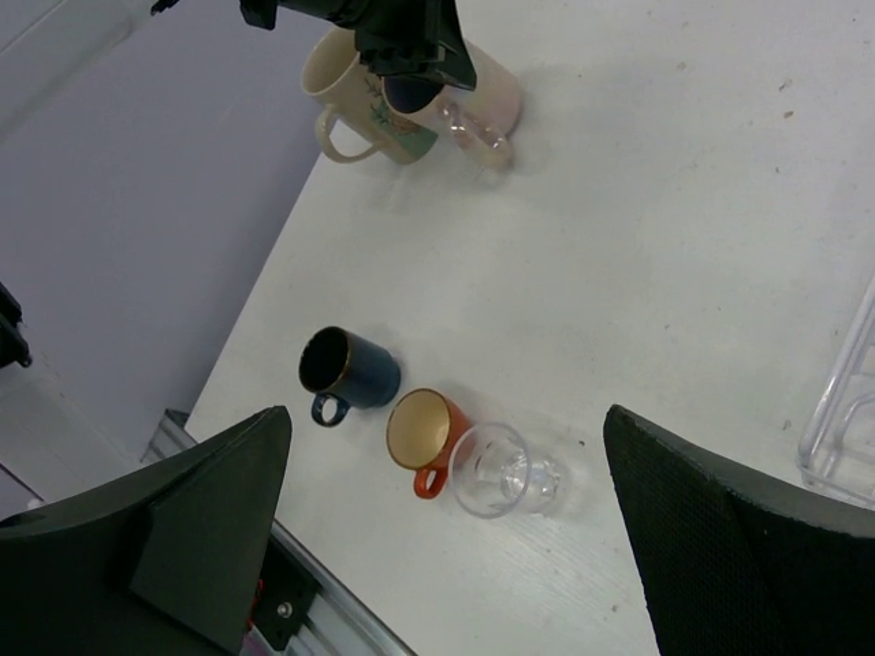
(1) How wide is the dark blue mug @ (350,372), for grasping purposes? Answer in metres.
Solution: 0.084 m
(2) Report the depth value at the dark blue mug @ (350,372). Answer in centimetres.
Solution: 46.2 cm
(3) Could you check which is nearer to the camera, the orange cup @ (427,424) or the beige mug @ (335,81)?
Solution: the orange cup
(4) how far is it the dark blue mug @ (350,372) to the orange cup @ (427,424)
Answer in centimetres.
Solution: 8.7 cm
